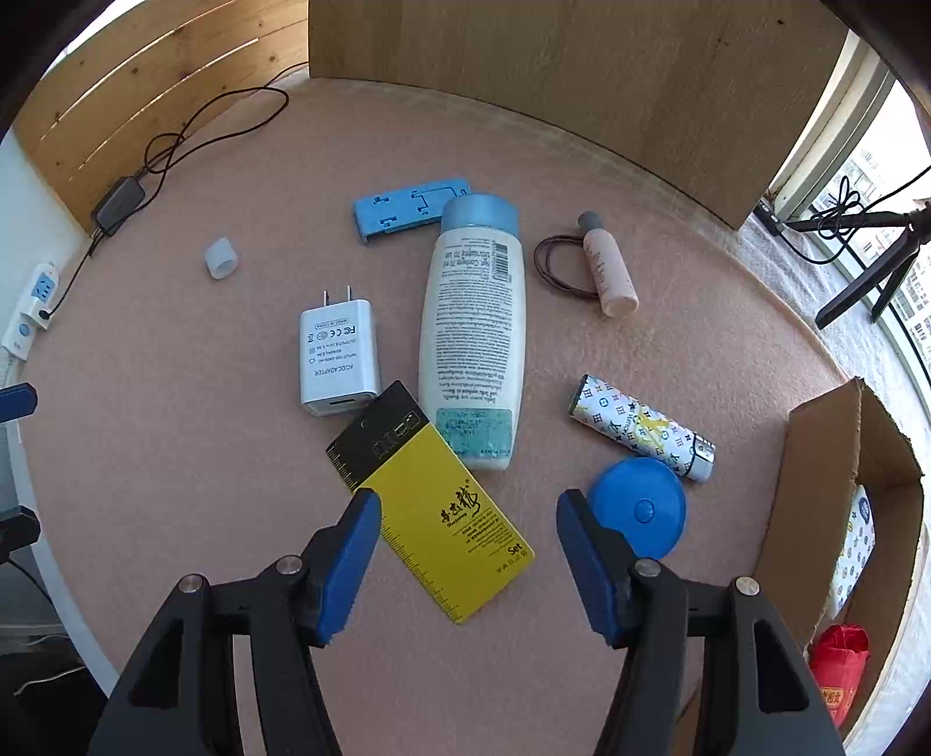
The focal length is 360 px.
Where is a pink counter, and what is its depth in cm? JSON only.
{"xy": [175, 466], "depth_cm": 15.0}
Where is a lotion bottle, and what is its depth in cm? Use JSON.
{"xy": [475, 332], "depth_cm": 14.7}
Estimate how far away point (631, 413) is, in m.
0.153
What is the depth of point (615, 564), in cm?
7.6
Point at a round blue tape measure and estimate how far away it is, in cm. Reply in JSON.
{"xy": [638, 506], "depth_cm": 13.8}
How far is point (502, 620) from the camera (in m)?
0.135
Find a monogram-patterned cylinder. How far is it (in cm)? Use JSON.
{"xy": [640, 428], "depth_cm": 15.1}
